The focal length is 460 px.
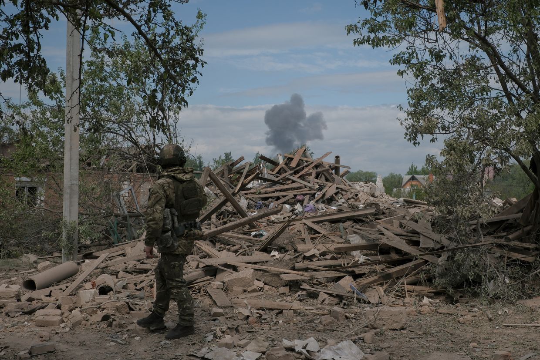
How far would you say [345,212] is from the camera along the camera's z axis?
11320 mm

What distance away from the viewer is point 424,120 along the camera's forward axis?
8047 mm

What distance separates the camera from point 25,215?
12.5 m

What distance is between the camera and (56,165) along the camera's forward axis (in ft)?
43.0

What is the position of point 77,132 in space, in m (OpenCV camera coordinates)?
(-4.13, -1.01, 9.98)

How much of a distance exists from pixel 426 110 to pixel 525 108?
1628 mm

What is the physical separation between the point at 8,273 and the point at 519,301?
10031 millimetres

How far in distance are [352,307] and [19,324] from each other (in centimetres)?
479

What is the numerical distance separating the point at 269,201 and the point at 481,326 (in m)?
9.55

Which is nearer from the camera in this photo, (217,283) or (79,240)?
(217,283)

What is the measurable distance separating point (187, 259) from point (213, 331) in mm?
3458

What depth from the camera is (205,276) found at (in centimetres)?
805

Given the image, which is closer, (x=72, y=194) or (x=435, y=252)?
(x=435, y=252)

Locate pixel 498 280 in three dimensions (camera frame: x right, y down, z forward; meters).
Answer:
(3.76, 1.65, 7.64)

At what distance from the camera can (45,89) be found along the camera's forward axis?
6.59m

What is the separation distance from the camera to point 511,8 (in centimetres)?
768

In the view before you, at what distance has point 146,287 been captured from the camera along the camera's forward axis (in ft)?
26.0

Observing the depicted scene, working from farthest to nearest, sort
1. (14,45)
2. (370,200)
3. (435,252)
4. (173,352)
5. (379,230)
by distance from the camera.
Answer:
(370,200) > (379,230) > (435,252) > (14,45) > (173,352)

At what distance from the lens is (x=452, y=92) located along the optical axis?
792cm

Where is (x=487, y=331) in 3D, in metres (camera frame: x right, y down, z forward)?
(2.89, 2.02, 6.18)

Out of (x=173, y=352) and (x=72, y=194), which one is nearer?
(x=173, y=352)

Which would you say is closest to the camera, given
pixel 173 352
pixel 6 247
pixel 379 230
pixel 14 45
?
pixel 173 352

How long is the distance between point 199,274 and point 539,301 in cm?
563
